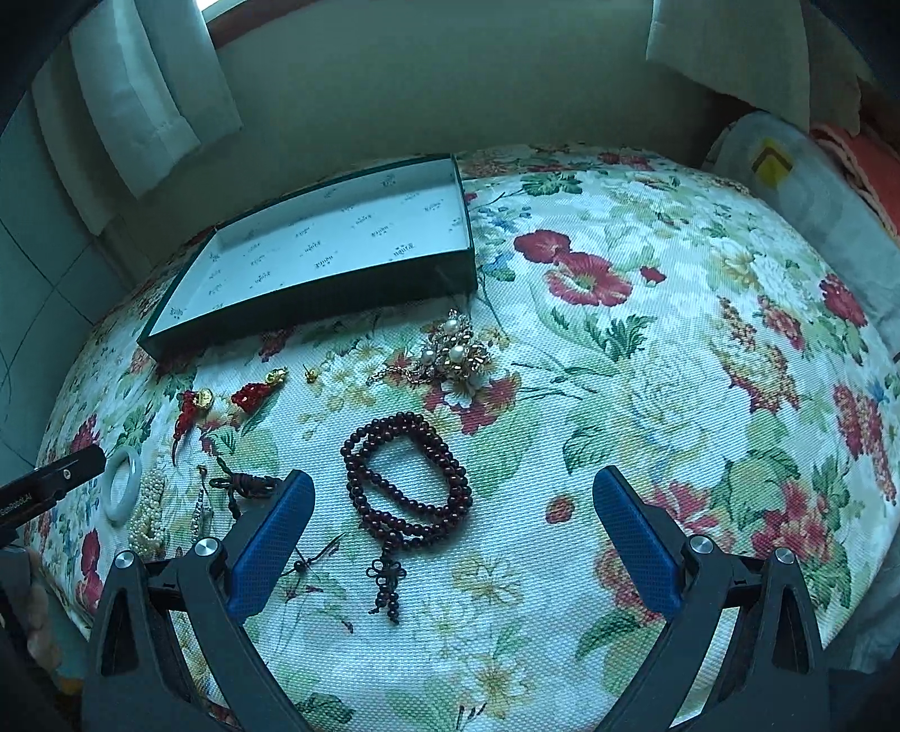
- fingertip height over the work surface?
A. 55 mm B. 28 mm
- B.
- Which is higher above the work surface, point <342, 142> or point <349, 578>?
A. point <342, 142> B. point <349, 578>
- A.
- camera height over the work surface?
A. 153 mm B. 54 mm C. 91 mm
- A.
